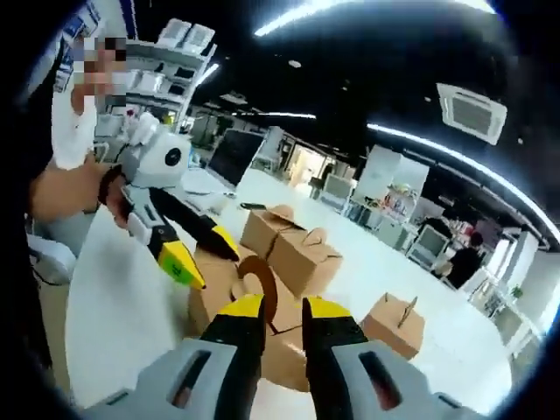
> Checking: how far is the point at (175, 300) from my camera right now?
193 mm
> How much farther from the viewer is the point at (321, 59) than the point at (290, 230)?
1772 mm
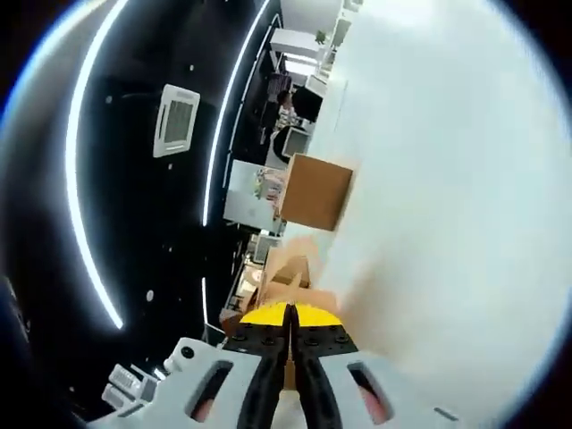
> Checking: how far is the point at (239, 185) from my camera right now?
4314 mm
> How much farther from the viewer is the point at (321, 135) than the point at (307, 270)?
297 mm
